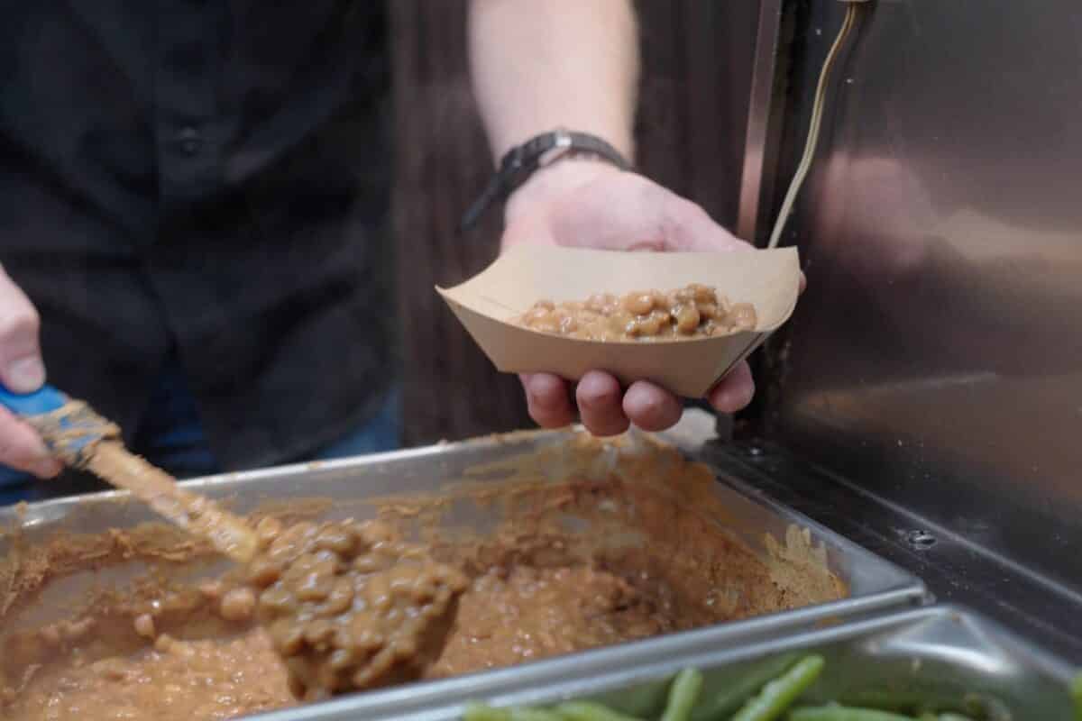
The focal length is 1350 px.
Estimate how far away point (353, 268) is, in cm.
68.3
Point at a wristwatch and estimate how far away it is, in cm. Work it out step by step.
Pixel: (536, 160)
Opposite edges: (459, 223), (600, 139)
Apparent span = √((600 − 459)² + (223 − 139)²) = 164 px
Physical span ≈ 7.5 cm
Distance = focal length × physical span / apparent span = 1350 × 7.5 / 164 = 61.7 cm
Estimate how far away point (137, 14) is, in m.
0.60
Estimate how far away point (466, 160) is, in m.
0.78
